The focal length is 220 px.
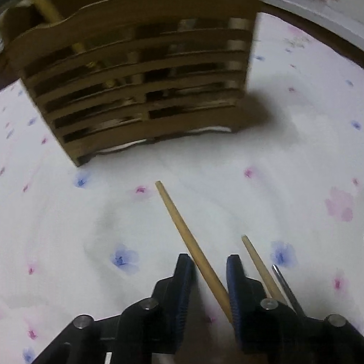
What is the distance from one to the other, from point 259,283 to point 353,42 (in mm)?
500

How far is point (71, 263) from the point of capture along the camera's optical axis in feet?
0.39

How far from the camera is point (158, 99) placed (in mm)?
132

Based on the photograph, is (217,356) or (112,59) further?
(112,59)

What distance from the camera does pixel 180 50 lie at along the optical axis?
0.11 metres

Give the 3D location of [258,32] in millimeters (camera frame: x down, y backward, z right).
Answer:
(-249, -293, 114)

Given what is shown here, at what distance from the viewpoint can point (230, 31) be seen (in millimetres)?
99

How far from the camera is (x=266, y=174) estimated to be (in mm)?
141

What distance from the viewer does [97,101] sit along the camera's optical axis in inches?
4.84

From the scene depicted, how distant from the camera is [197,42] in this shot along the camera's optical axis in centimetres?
10.3

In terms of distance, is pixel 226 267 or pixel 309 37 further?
pixel 309 37

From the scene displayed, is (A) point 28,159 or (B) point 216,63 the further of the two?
(A) point 28,159

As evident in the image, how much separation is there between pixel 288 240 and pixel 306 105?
13.8cm

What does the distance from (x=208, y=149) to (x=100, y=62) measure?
9.3 centimetres

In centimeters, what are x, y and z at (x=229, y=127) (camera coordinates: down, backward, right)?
(-4.1, -15.9, 3.4)

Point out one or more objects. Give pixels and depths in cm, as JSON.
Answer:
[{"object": "wooden holder", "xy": [141, 77], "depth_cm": 11.7}, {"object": "flowered cloth", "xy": [278, 146], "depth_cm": 15.3}]

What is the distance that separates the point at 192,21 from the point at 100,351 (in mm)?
147

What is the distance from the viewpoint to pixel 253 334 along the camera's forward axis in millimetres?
58
